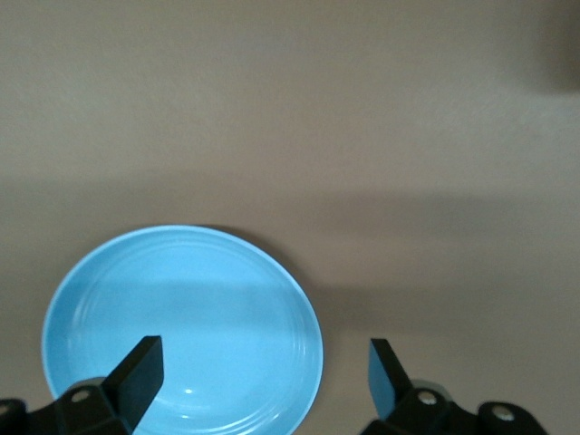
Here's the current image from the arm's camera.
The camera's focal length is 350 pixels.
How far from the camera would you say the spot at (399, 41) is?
Roughly 23.6 cm.
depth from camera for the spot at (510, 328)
Looks like 27.8 cm.
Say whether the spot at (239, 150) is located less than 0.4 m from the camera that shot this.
Yes.
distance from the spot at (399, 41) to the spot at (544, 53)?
Approximately 10.2 cm.
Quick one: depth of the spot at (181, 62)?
About 23.5 cm from the camera.
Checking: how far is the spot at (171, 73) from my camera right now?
It's about 23.6 cm away.
